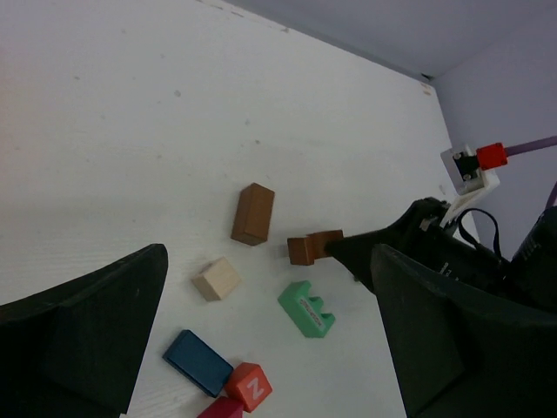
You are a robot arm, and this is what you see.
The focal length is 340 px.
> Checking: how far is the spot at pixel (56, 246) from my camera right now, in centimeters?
27.4 centimeters
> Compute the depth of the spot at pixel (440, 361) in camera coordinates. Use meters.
0.085 meters
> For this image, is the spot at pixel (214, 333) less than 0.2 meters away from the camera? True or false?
False
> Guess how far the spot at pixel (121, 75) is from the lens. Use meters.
0.346 meters
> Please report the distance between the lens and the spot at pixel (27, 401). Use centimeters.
6.8 centimeters
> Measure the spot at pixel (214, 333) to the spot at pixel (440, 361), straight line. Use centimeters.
28.1 centimeters
